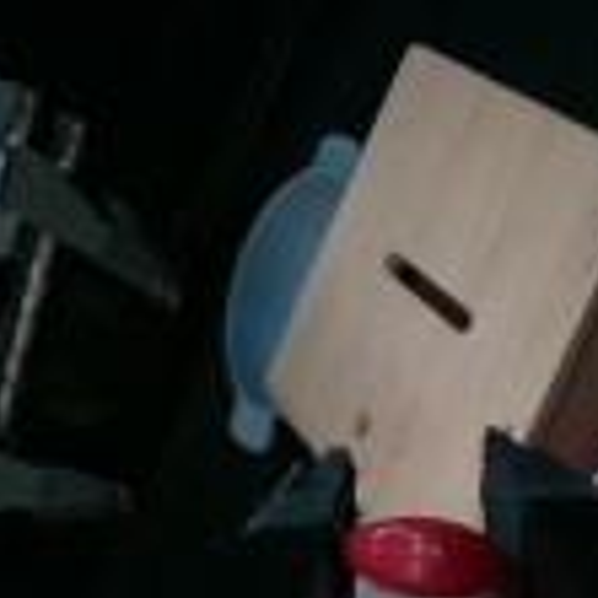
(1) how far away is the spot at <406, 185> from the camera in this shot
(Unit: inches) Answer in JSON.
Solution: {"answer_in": 16.4}
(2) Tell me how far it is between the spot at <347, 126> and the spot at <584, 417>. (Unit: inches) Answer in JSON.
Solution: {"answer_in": 12.4}
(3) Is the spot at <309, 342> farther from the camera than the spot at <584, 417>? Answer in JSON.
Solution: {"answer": true}
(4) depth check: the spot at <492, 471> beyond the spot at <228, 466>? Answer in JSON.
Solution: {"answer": false}
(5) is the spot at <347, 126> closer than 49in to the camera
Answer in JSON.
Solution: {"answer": true}
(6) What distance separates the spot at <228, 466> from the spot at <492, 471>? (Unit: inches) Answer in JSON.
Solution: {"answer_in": 19.7}
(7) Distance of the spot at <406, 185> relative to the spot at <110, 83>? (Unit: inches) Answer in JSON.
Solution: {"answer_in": 15.0}
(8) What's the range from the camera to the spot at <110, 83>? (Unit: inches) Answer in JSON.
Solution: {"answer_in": 28.5}
